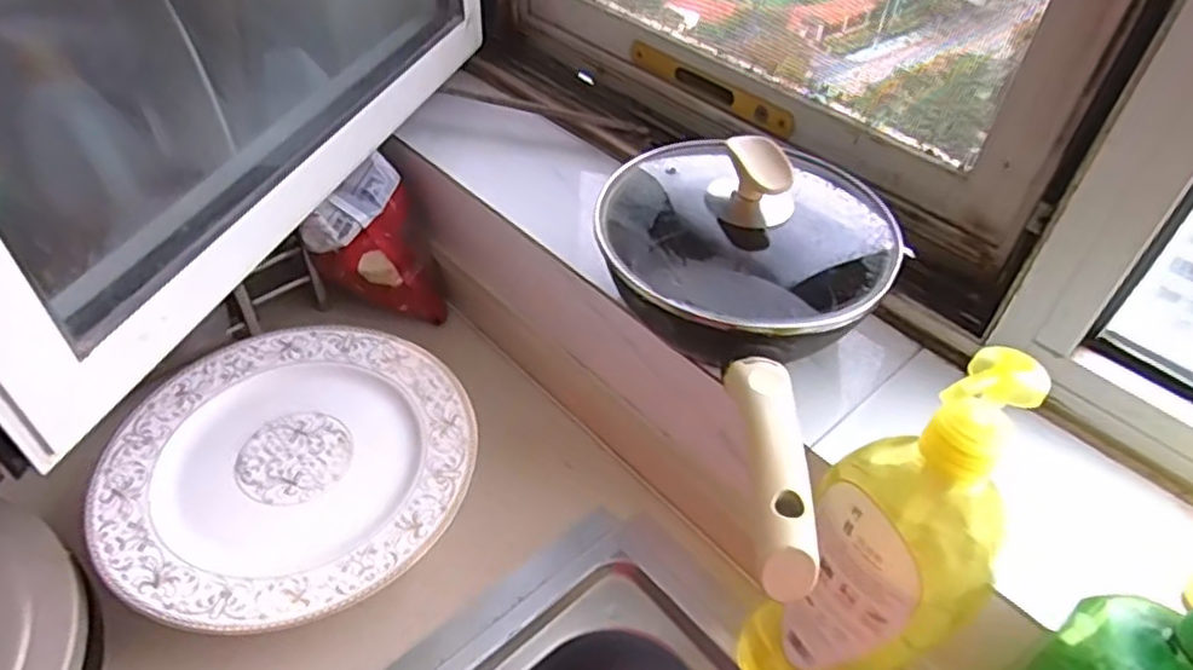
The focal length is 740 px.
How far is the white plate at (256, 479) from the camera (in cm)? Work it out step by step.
Edge pixels: (90, 476), (473, 474)
True span ≈ 26.8 cm
Apparent span = √((473 − 90)² + (476 − 474)²) = 383 px
Distance = focal length × true span ÷ apparent span = 740 × 26.8 ÷ 383 = 51.8 cm
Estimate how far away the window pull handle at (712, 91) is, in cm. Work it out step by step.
Edge pixels: (630, 51), (794, 130)
True span ≈ 16.4 cm
Apparent span = √((794 − 630)² + (130 − 51)²) = 182 px
Distance = focal length × true span ÷ apparent span = 740 × 16.4 ÷ 182 = 66.7 cm
